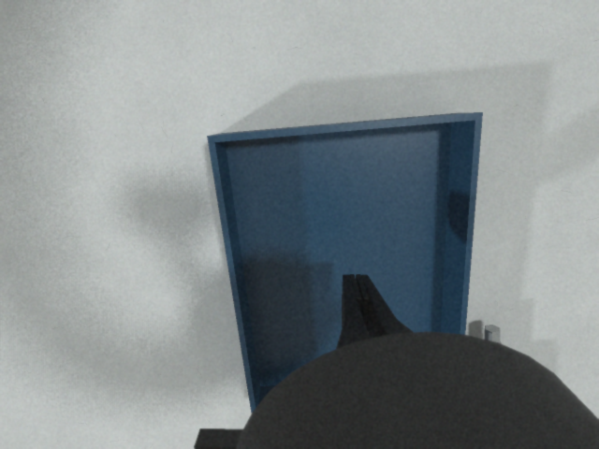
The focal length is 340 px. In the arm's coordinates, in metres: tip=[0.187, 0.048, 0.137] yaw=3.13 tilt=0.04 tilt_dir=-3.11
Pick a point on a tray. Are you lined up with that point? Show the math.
Tray: at (343, 226)
Where the gripper would land: (342, 257)
Error right in the picture ≈ 0.000 m
Error up in the picture ≈ 0.019 m
Picture right, in the arm's axes = (cos(yaw), sin(yaw)) = (cos(3.13), sin(3.13)) = (-1.000, 0.012)
Picture up, in the arm's axes = (-sin(yaw), cos(yaw)) = (-0.012, -1.000)
Move = error right * picture right + error up * picture up = 0.000 * (-1.000, 0.012) + 0.019 * (-0.012, -1.000) = (0.000, -0.019) m
New position = tip + move = (0.187, 0.048) + (0.000, -0.019) = (0.187, 0.029) m
Length of the move = sqrt(0.000^2 + (-0.019)^2) = 0.019 m
Lined up (within 0.02 m)? 0.019 < 0.02, so yes
